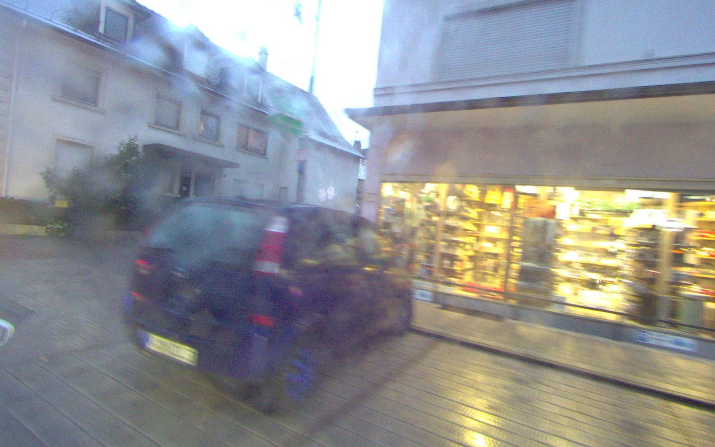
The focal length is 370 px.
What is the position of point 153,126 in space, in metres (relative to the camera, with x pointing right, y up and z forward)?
(-8.42, 4.20, 15.07)

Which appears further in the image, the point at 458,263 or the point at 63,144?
the point at 63,144

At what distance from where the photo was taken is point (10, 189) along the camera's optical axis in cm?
1180

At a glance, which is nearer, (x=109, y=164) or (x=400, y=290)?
(x=400, y=290)

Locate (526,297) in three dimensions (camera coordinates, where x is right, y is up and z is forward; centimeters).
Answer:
(310, -113, 681)

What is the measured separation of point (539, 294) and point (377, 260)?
4.22 meters

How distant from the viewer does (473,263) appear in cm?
1019

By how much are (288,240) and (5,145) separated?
14060 millimetres

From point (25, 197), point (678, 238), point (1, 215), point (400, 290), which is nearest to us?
point (400, 290)

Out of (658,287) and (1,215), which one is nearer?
(658,287)

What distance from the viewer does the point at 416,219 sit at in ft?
33.2

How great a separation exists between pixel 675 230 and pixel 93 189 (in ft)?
50.2

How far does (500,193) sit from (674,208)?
14.7 feet

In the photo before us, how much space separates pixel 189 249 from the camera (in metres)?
3.02

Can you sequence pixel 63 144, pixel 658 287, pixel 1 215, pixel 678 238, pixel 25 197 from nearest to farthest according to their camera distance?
pixel 678 238 < pixel 658 287 < pixel 1 215 < pixel 25 197 < pixel 63 144

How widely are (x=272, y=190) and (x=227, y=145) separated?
11.5 feet

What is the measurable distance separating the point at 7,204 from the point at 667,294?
15.6 m

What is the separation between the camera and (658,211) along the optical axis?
633cm

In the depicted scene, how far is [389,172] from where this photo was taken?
8.26 meters

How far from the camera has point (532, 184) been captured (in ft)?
22.4

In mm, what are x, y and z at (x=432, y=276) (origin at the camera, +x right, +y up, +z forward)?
(1608, -916, 8052)

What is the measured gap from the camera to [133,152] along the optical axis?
12.8 meters

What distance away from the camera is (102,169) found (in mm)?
13493
